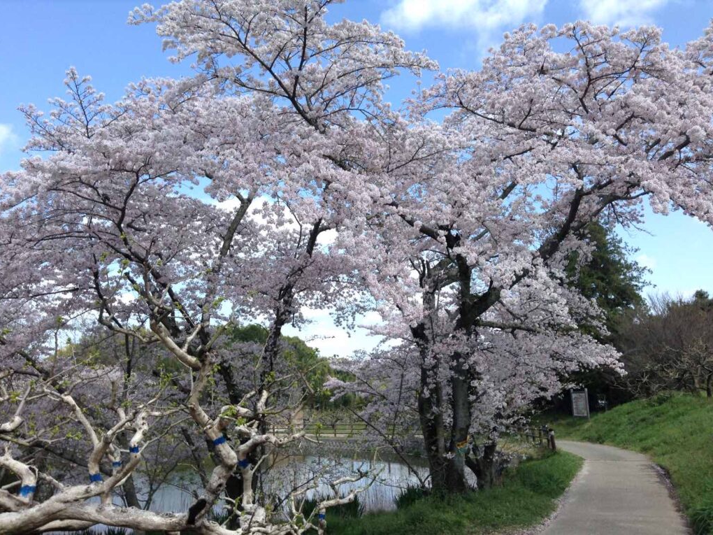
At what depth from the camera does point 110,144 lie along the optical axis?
7.74 meters

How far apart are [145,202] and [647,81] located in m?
8.33

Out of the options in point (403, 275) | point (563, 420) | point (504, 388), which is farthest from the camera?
point (563, 420)

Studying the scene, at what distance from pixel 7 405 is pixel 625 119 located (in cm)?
1181

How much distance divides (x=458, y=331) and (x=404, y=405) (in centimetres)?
223

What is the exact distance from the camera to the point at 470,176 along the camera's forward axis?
31.4 ft

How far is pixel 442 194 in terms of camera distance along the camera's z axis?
30.5 ft

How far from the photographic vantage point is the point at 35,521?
3.58m

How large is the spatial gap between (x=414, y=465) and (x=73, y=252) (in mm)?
10130

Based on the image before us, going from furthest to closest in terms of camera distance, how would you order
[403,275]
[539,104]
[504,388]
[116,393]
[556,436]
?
[556,436] → [504,388] → [539,104] → [403,275] → [116,393]

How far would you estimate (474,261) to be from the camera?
27.9ft

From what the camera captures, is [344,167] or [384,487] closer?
[344,167]

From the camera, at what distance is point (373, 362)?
11.7 m

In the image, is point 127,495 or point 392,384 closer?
point 127,495

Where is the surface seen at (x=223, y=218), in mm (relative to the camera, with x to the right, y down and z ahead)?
(-2430, -893, 10630)

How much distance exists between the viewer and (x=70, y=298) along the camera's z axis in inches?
377

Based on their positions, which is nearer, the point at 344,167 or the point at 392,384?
the point at 344,167

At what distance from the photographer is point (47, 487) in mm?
11415

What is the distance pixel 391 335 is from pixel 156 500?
8286 mm

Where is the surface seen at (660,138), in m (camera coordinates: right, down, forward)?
(4.88, -2.07, 9.37)

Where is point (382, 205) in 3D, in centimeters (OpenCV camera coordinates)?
(40, -94, 884)

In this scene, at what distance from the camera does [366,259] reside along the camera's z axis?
7840 mm

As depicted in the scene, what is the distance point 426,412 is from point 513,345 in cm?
220
